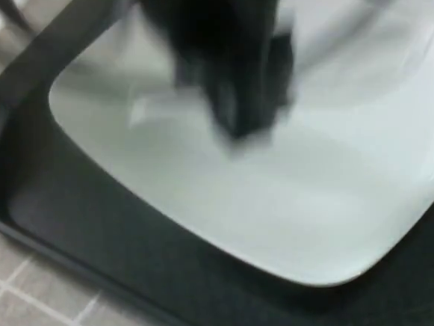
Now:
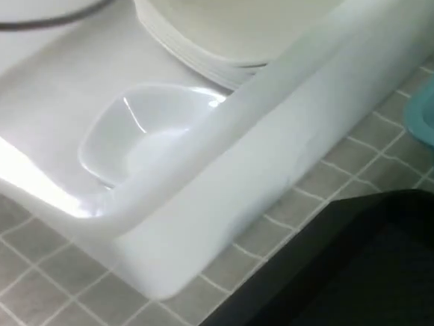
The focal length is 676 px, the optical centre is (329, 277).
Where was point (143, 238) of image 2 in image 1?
out of view
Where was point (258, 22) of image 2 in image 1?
out of view
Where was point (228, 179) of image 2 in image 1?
out of view
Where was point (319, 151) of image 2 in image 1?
out of view
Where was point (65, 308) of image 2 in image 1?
out of view
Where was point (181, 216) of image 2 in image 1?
out of view
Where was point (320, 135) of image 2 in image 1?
out of view
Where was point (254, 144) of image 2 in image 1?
out of view
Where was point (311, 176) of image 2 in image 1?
out of view
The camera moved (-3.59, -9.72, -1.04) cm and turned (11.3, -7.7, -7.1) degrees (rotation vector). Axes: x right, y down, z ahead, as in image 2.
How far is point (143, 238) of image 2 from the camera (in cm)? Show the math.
In image 1: out of view, so can't triangulate
Depth by eye: about 44.3 cm
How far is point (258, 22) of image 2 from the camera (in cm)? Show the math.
In image 1: out of view, so can't triangulate
Depth by eye: about 65.4 cm
